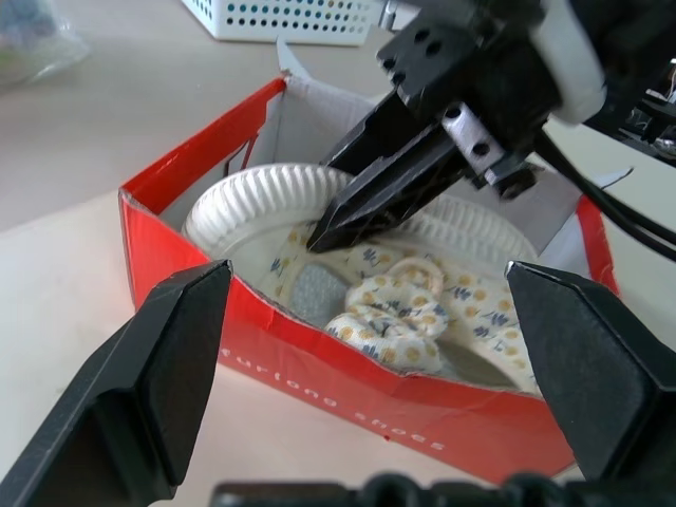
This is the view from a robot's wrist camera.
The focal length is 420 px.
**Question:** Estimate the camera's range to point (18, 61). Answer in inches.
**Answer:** 11.9 in

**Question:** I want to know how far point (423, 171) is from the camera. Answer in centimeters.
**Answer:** 16.6 cm

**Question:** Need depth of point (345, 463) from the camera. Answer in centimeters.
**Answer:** 17.1 cm

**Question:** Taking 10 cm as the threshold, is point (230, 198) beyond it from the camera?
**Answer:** Yep

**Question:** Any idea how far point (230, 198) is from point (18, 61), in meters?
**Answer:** 0.258 m

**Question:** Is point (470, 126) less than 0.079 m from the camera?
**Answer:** Nope

